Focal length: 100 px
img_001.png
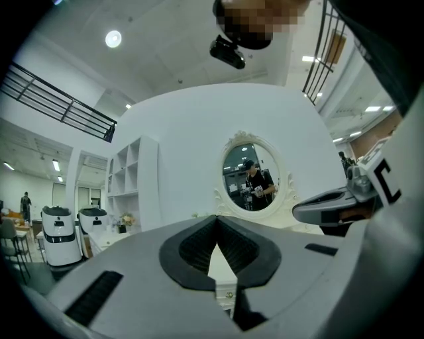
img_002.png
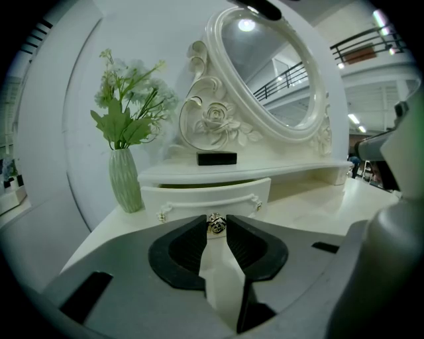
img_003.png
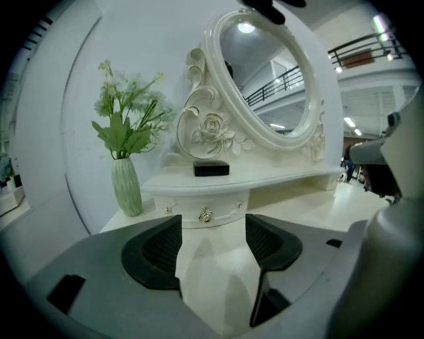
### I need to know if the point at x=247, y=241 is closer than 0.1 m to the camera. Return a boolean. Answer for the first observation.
True

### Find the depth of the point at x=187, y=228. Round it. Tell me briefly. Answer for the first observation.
It's 0.07 m away.

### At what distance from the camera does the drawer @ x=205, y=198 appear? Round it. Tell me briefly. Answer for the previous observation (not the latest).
The camera is 0.10 m from the drawer @ x=205, y=198.

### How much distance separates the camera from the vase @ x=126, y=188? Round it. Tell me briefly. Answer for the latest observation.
I'd estimate 0.15 m.

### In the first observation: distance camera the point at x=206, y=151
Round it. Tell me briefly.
0.90 m from the camera.

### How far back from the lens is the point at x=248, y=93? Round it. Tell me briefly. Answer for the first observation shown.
It's about 0.91 m away.

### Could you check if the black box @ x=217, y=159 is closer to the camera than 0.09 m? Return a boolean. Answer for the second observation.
False

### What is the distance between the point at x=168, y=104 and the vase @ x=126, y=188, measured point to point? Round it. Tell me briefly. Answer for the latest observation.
Estimated: 0.17 m.

